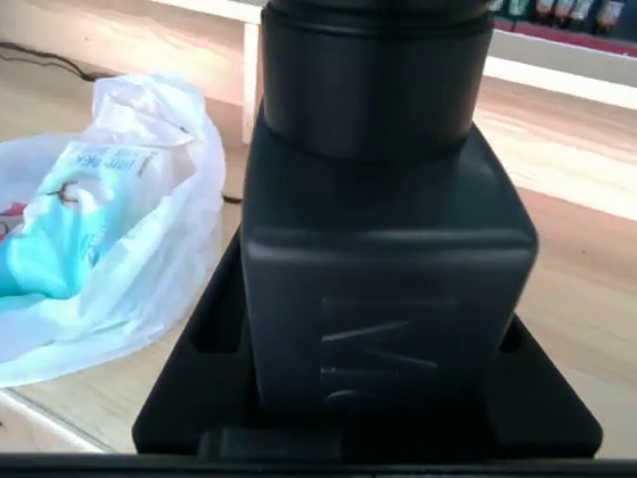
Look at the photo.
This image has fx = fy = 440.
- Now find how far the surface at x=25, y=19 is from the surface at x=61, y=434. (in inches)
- From the surface at x=61, y=434 to the surface at x=25, y=19 it is 33.2 inches.
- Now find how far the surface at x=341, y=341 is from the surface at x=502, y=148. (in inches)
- From the surface at x=502, y=148 to the surface at x=341, y=341 it is 20.9 inches.
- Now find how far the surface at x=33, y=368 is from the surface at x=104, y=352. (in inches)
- From the surface at x=104, y=352 to the surface at x=33, y=368 it is 1.6 inches.
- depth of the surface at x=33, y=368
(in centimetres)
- The camera sees the surface at x=33, y=368 at a depth of 23.6 centimetres.
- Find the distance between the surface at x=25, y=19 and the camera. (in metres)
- The range from the camera to the surface at x=25, y=19 is 0.782 metres.
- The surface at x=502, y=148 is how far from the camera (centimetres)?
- The estimated depth of the surface at x=502, y=148 from the camera is 52.8 centimetres.
